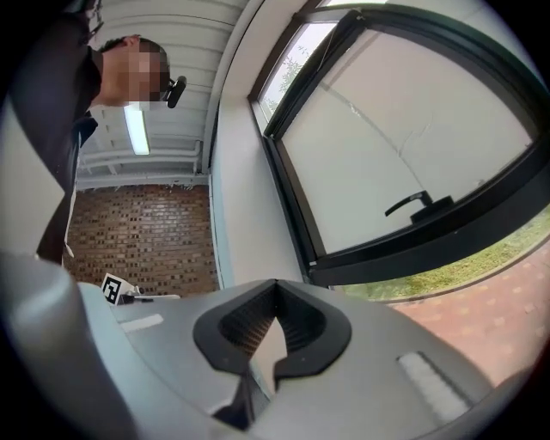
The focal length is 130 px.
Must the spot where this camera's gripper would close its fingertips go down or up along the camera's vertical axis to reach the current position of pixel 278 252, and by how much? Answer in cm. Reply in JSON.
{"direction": "down", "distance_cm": 10.2}

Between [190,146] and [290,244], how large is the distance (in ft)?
7.18

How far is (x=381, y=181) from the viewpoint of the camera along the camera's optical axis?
12.92 inches

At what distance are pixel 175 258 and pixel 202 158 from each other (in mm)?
1489

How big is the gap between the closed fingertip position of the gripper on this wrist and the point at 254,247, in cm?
40.2

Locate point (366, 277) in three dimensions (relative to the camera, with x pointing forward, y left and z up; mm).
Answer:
(316, -257, -180)

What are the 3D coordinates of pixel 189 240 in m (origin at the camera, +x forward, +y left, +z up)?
(1.505, 1.174, -0.326)

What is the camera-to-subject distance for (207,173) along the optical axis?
200.4 centimetres

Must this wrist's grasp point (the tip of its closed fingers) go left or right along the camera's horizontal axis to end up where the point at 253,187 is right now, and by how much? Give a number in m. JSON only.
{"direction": "left", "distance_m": 0.116}

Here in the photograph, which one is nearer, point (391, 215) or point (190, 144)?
point (391, 215)

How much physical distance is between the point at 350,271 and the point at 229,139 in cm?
88.5

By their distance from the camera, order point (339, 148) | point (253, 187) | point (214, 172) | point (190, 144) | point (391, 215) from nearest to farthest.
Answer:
point (391, 215) → point (339, 148) → point (253, 187) → point (214, 172) → point (190, 144)

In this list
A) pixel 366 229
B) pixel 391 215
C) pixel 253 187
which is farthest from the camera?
pixel 253 187

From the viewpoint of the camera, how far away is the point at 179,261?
133.2cm

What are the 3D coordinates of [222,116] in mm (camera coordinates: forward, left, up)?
(769, 411, 725)

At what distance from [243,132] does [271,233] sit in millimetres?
715

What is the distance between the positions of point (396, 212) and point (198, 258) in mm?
1883

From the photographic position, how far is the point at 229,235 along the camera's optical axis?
46.3 centimetres

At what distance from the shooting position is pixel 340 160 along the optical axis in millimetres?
447

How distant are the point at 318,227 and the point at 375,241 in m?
0.26

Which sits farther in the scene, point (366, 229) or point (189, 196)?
point (189, 196)

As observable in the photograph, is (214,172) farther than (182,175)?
No

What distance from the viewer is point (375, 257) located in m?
0.30

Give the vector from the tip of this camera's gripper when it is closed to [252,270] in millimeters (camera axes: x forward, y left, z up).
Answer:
(343, 89, -148)

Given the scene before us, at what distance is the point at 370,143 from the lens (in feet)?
1.12

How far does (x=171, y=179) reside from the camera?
1.67 m

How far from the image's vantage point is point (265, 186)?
65.8 centimetres
